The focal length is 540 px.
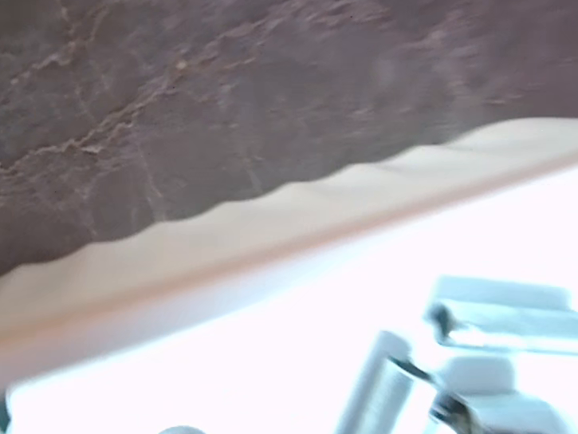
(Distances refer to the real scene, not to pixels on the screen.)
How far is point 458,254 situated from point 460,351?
0.086ft

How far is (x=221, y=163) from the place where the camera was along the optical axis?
12.4 cm

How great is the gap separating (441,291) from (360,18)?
69mm

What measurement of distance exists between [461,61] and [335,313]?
0.065 m

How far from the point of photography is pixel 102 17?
4.25 inches

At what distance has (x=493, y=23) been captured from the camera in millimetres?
138

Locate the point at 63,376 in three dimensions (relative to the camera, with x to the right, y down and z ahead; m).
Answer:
(-0.055, 0.036, 0.123)

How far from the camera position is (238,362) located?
13.8cm

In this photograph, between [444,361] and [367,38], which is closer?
[367,38]

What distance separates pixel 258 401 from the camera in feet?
0.468

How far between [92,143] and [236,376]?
66 millimetres

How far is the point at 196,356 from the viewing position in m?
0.133

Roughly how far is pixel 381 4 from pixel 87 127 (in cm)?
7.2

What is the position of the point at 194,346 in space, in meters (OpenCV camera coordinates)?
(-0.024, 0.030, 0.133)

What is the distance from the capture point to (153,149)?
11.8 centimetres

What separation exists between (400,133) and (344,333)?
0.049m

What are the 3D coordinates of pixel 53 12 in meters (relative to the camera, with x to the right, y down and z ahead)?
(-0.050, -0.040, 0.104)

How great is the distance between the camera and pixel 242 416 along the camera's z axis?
0.142 metres

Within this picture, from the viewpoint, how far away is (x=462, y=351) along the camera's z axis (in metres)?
0.159
